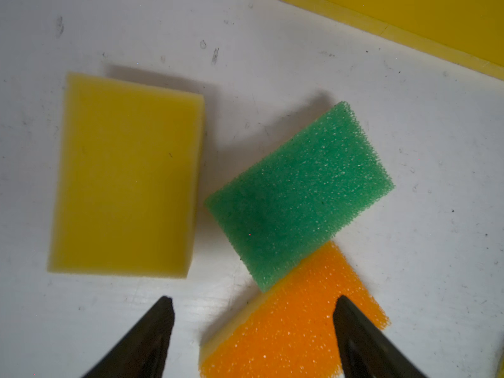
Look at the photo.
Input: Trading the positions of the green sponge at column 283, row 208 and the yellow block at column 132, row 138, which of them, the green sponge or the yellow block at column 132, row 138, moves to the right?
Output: The yellow block
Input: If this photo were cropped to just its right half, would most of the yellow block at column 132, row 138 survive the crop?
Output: No
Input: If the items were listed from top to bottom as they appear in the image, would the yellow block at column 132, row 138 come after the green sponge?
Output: No
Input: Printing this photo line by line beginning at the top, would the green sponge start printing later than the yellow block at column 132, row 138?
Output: Yes
